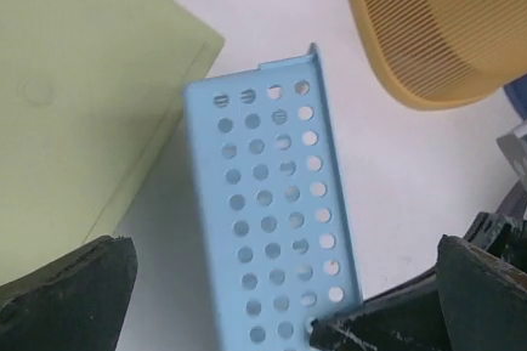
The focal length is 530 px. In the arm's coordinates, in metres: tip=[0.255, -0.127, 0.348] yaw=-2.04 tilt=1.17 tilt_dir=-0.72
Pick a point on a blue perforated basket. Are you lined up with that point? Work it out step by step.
Blue perforated basket: at (267, 181)
Where the gripper would land, going straight down: (102, 294)
Error right in the picture ≈ 0.059 m
Error up in the picture ≈ 0.059 m
Picture right, in the arm's axes = (cos(yaw), sin(yaw)) = (cos(-2.04), sin(-2.04)) = (-0.452, -0.892)
Picture up, in the arm's axes = (-sin(yaw), cos(yaw)) = (0.892, -0.452)
Move = error right · picture right + error up · picture up = 0.059 · (-0.452, -0.892) + 0.059 · (0.892, -0.452) = (0.026, -0.079) m
Target = tip + move = (0.255, -0.127) + (0.026, -0.079) = (0.281, -0.206) m
Length of the move = √(0.026² + (-0.079)²) = 0.083 m
Lined up (within 0.02 m)? 0.083 ≥ 0.02, so no
